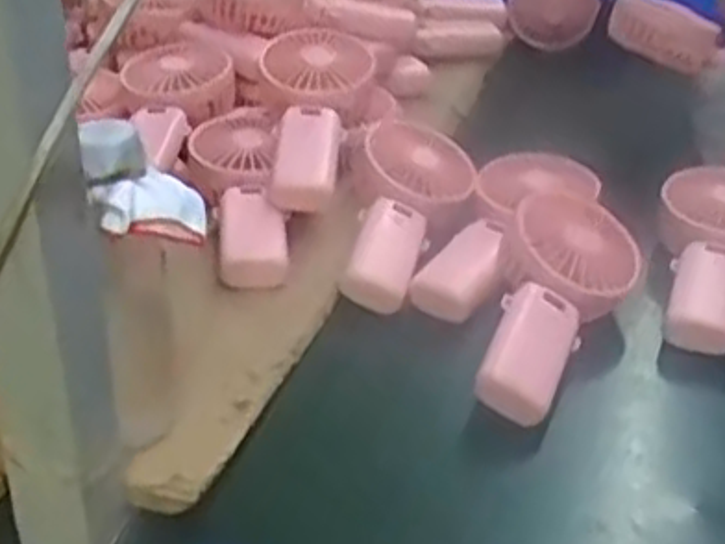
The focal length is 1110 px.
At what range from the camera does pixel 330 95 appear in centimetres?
81.7

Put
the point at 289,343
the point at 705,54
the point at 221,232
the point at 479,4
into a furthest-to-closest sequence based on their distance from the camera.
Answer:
the point at 479,4 → the point at 705,54 → the point at 221,232 → the point at 289,343

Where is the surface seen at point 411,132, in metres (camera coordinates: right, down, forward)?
(0.036, -0.104, 0.823)

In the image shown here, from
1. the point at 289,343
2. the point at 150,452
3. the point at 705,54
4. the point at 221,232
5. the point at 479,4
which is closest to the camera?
the point at 150,452

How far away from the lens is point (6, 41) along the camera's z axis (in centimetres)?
39.5

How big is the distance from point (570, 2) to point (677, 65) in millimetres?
197

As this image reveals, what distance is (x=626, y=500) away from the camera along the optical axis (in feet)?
1.98

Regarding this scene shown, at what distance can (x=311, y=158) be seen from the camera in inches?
29.84

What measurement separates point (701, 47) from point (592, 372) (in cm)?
37.0

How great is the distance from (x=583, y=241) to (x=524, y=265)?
52 mm

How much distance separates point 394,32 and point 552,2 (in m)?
0.22

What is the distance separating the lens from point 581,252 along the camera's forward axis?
0.71m

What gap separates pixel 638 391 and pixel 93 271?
35.2cm

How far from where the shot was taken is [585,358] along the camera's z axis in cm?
67.8

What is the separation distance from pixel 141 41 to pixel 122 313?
0.41m

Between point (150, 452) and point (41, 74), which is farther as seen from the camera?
point (150, 452)

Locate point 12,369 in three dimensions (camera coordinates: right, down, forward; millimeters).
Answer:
(-152, 42, 476)

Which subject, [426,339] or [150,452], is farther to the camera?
[426,339]

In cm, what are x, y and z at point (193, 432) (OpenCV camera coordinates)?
(-9.1, 8.6, 59.6)

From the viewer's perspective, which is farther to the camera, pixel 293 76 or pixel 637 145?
pixel 637 145

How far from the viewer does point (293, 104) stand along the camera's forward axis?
2.600 feet

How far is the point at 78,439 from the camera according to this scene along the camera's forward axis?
19.69 inches

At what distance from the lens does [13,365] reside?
47.6 cm
